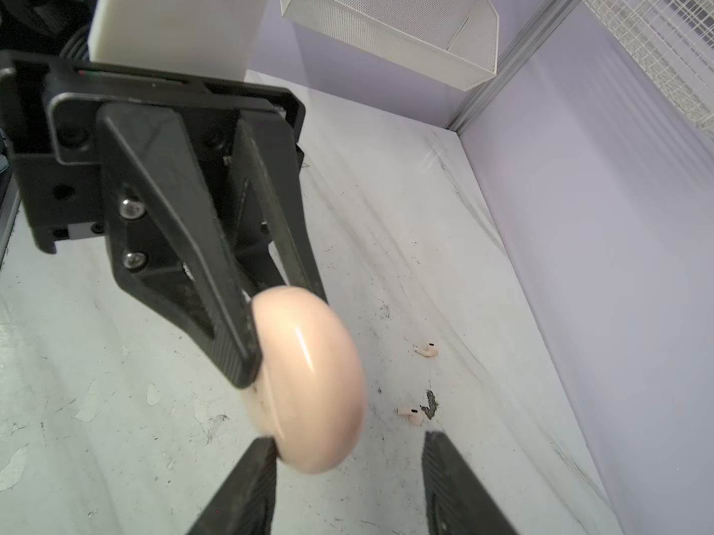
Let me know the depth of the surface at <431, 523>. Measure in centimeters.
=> 9.1 centimeters
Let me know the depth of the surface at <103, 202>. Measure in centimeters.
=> 10.7 centimeters
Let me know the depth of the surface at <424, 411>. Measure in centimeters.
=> 42.3 centimeters
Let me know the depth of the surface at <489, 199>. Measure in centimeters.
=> 73.6 centimeters
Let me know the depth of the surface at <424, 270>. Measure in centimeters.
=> 53.3 centimeters
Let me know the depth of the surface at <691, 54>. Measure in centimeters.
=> 44.6 centimeters
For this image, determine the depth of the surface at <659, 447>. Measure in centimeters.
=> 47.3 centimeters
